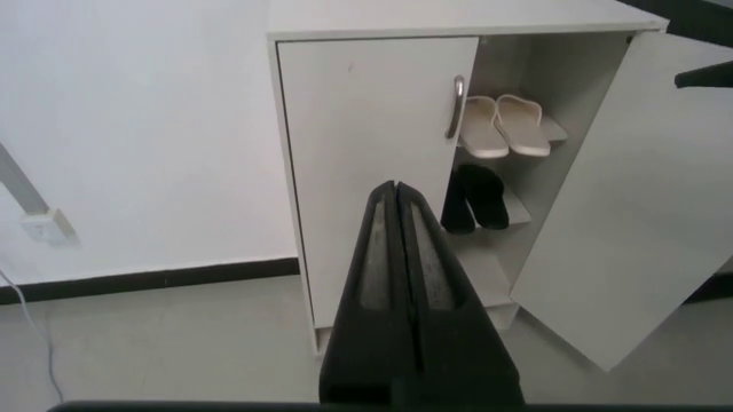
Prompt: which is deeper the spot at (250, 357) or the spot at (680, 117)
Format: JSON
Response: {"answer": "spot at (250, 357)"}

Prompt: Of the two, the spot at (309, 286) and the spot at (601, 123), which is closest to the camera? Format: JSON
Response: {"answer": "spot at (601, 123)"}

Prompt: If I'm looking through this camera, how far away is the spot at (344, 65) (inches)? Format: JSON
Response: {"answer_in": 17.0}

